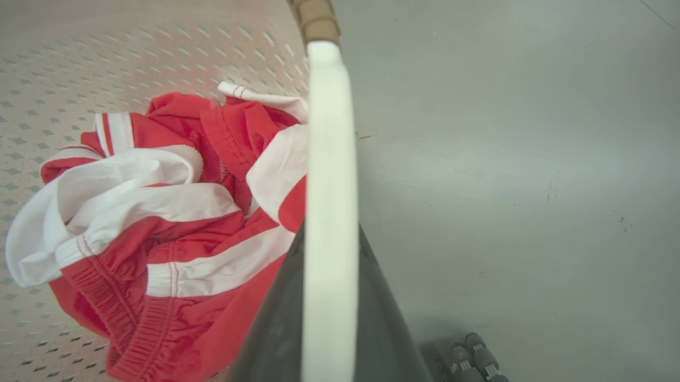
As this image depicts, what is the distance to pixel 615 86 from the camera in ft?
0.833

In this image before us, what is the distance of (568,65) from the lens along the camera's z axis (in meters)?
0.276

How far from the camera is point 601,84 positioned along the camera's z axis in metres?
0.267

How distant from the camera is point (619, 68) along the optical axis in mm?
250

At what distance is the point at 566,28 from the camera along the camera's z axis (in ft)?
0.865

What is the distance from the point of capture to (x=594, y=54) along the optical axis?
0.854 feet
